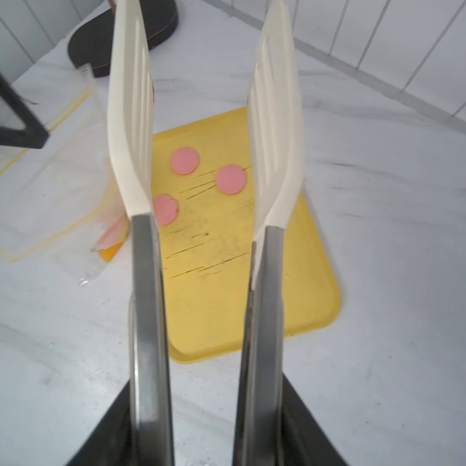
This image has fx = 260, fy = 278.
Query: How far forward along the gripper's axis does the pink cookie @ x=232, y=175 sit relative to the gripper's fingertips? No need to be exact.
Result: About 0.31 m
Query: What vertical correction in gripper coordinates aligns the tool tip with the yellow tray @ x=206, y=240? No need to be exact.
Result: 0.08 m down
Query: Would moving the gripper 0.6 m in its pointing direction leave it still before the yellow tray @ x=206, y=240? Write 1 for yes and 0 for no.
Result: 0
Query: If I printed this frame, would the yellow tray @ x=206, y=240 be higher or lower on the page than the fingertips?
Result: Higher
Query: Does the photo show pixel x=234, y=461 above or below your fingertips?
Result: Below
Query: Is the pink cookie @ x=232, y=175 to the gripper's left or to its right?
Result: Right
